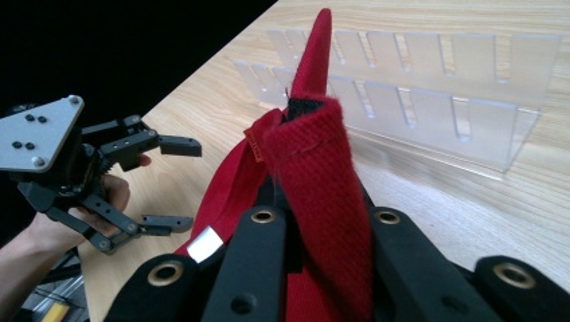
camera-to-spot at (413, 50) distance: 10.2 in
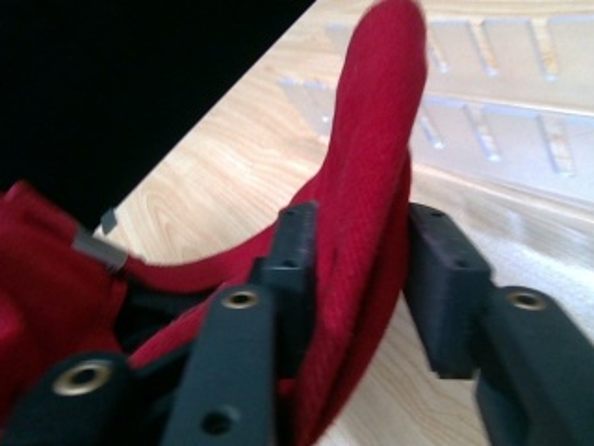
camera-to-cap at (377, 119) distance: 3.1 in
